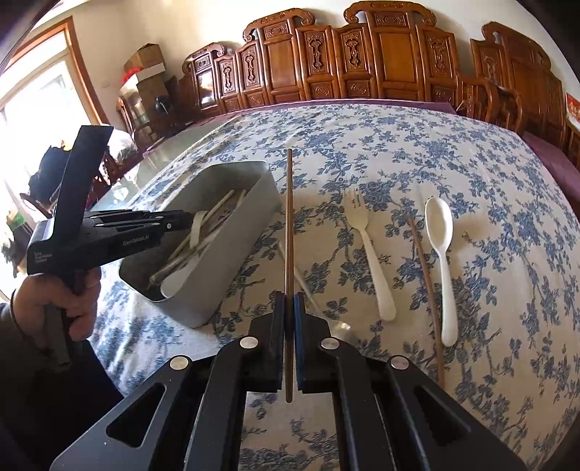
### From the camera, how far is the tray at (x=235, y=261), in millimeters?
222 mm

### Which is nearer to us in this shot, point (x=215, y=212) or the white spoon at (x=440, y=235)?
the white spoon at (x=440, y=235)

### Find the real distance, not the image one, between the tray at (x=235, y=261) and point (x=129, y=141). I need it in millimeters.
2011 mm

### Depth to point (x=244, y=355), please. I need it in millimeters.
72 mm

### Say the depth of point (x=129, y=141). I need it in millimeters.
1418 mm

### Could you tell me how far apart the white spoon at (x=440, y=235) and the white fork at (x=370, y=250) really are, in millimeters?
79 mm

